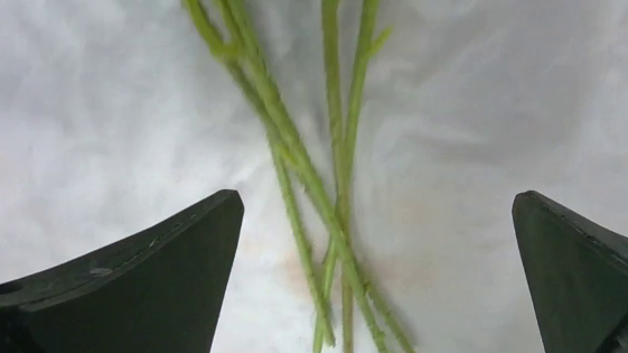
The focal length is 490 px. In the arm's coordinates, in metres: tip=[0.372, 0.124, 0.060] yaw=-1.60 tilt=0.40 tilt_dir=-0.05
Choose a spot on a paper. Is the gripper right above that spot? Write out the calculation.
Paper: at (610, 67)
Spot straight below the gripper: (376, 121)
Error right in the picture ≈ 0.092 m
Error up in the picture ≈ 0.023 m
Picture right, in the arm's axes = (cos(yaw), sin(yaw)) = (cos(-1.60), sin(-1.60)) = (-0.029, -1.000)
Picture up, in the arm's axes = (-sin(yaw), cos(yaw)) = (1.000, -0.029)
Move = error right × picture right + error up × picture up = 0.092 × (-0.029, -1.000) + 0.023 × (1.000, -0.029) = (0.020, -0.093) m
New position = tip + move = (0.372, 0.124) + (0.020, -0.093) = (0.392, 0.031) m
Length of the move = √(0.020² + (-0.093)²) = 0.095 m
Lined up (within 0.02 m)? 0.095 ≥ 0.02, so no
